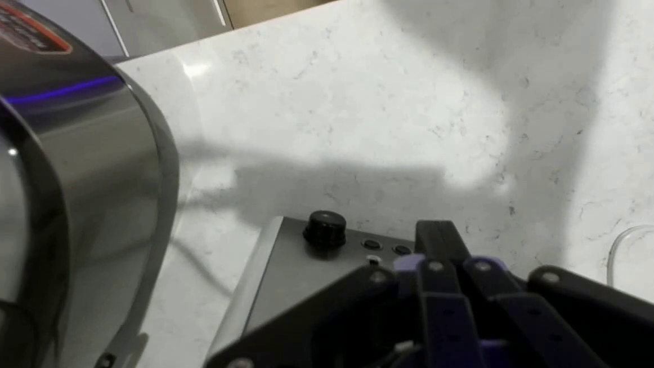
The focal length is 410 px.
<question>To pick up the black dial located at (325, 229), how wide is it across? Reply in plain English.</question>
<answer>Looks like 2.7 centimetres.</answer>
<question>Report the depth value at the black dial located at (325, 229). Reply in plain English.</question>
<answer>27.2 centimetres from the camera.</answer>
